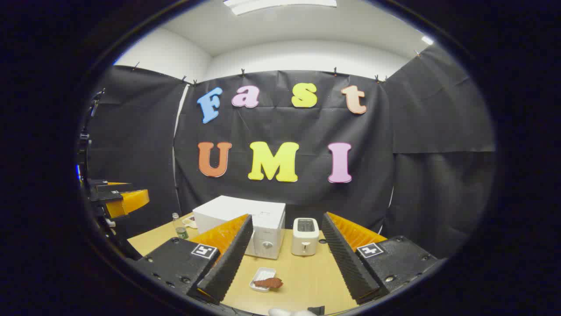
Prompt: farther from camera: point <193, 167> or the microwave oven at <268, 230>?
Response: Point <193, 167>

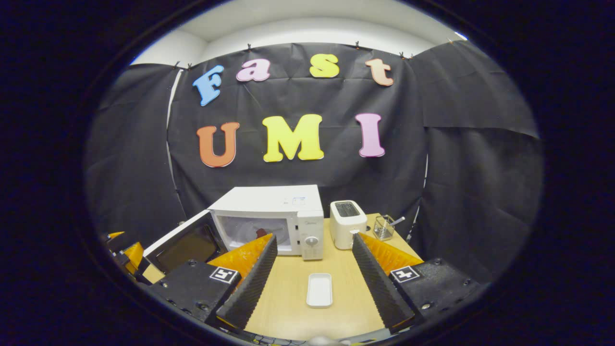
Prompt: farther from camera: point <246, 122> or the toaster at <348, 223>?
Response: Point <246, 122>

